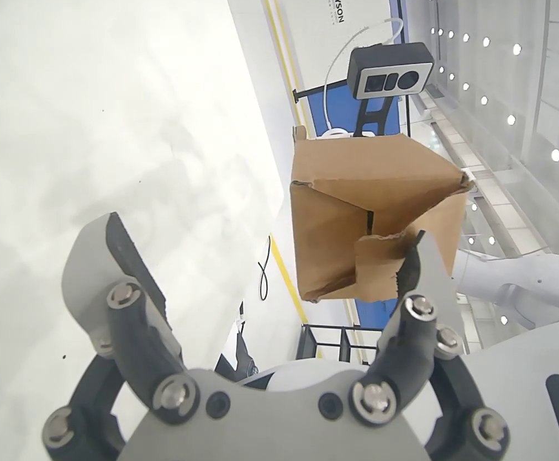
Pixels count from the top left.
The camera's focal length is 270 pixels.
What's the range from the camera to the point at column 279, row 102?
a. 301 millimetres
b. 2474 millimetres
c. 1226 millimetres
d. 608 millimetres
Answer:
b.
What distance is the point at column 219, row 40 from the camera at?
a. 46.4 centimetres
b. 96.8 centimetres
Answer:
a.
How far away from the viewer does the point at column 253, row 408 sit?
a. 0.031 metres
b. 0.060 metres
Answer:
b.
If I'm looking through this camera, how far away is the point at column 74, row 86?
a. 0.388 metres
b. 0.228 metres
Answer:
b.
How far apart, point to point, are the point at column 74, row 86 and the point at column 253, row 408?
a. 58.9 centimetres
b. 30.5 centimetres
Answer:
b.
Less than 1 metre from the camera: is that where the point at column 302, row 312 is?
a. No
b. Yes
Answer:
a.
